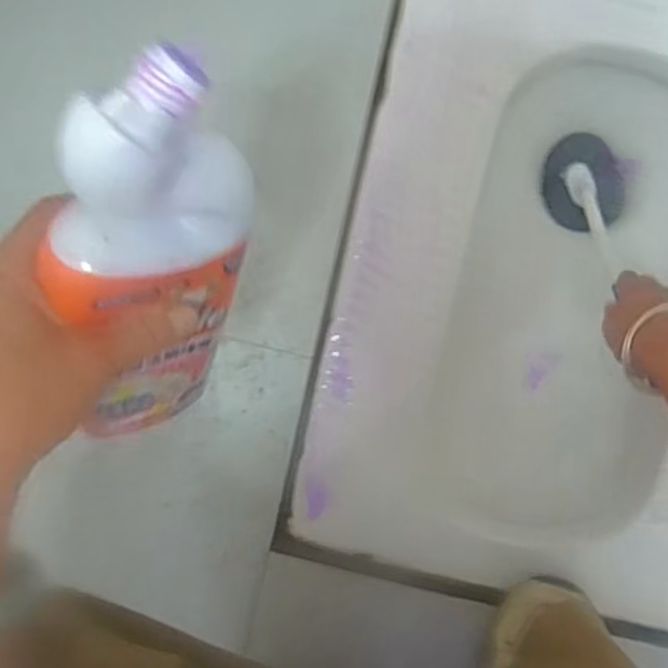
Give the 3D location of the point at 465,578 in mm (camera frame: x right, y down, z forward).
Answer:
(127, 234, 666)

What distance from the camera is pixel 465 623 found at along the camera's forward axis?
25.96 inches

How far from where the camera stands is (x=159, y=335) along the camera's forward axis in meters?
0.342

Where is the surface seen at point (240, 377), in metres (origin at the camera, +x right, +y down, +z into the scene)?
(-0.081, 0.042, 0.682)

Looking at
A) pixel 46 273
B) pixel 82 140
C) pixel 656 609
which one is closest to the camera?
pixel 82 140

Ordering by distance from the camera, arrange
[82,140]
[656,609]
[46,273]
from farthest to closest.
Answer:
[656,609]
[46,273]
[82,140]

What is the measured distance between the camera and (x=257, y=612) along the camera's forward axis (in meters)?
0.679

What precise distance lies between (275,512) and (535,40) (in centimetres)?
48.6

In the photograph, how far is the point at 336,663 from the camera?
2.194 ft

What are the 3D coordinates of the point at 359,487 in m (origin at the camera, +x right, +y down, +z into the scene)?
(0.027, 0.146, 0.677)

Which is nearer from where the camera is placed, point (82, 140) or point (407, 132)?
point (82, 140)

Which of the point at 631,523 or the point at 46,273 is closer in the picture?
the point at 46,273

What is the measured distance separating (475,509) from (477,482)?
0.026 metres

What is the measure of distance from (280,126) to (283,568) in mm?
405

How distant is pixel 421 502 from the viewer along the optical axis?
2.212 feet

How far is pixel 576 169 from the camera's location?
31.85 inches

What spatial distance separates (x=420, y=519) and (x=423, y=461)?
0.181 ft

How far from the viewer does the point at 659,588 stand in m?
0.617

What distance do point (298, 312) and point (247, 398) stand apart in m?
0.092

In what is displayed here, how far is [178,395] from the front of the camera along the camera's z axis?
438 mm

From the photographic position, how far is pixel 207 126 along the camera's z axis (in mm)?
710

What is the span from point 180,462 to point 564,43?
50.8 centimetres

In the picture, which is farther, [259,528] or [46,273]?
[259,528]
